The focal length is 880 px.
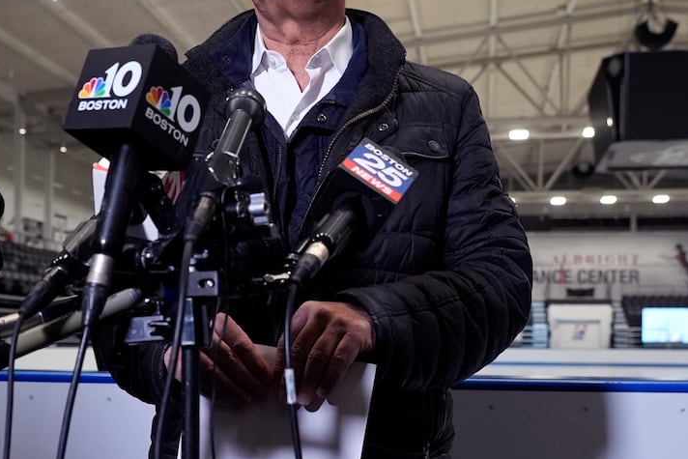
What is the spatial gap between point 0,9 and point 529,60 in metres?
7.90

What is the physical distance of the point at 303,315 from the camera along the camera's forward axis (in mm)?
742

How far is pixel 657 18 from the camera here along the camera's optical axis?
11758 millimetres

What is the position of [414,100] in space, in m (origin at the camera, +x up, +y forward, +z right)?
(0.14, 1.00, 0.08)

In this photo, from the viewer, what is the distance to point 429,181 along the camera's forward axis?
96cm

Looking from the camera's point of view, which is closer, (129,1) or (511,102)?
(129,1)

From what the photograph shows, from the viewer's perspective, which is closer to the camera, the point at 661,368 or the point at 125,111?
the point at 125,111

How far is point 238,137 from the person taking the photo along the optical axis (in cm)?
65

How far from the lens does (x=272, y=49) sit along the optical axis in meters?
1.03

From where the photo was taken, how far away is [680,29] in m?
13.4

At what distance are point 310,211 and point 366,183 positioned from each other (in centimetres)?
14

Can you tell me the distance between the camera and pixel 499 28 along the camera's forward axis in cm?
1241

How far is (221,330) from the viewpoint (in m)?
0.72

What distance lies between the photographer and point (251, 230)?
670 mm

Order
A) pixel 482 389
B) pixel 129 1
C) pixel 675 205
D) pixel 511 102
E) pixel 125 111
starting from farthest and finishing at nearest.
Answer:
pixel 675 205 > pixel 511 102 > pixel 129 1 > pixel 482 389 > pixel 125 111

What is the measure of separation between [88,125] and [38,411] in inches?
48.7

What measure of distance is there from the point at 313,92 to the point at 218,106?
112mm

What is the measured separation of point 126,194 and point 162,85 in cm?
8

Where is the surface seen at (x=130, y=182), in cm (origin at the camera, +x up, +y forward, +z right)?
(3, 62, -15)

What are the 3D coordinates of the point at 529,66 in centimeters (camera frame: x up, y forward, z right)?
(255, 1452, 291)

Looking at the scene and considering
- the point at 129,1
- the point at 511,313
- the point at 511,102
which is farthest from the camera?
the point at 511,102

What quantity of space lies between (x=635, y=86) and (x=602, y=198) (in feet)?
43.2

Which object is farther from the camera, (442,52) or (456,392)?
(442,52)
